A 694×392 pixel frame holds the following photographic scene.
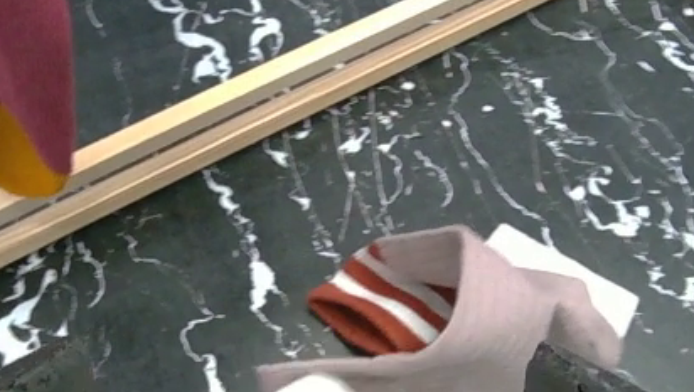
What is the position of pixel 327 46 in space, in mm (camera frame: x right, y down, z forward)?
(-11, -80, 403)

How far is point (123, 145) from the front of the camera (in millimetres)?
365

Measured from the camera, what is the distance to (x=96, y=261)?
1.226 ft

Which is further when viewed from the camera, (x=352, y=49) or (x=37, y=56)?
(x=352, y=49)

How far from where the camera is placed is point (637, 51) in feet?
1.504

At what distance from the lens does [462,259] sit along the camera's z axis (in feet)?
0.939

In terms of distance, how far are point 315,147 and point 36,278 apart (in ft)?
0.546

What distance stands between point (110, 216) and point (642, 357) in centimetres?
27.9

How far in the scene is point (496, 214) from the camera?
389 millimetres

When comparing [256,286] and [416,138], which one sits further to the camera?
[416,138]

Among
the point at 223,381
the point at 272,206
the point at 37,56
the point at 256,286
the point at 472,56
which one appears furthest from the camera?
the point at 472,56

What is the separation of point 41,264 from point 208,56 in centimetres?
16.7

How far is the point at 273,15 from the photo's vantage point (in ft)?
1.582

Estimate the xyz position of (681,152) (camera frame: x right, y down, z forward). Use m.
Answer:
(0.184, -0.023, 0.412)

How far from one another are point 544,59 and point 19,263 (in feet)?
1.063

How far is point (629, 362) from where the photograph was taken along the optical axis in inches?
13.33

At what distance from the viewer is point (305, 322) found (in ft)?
1.158
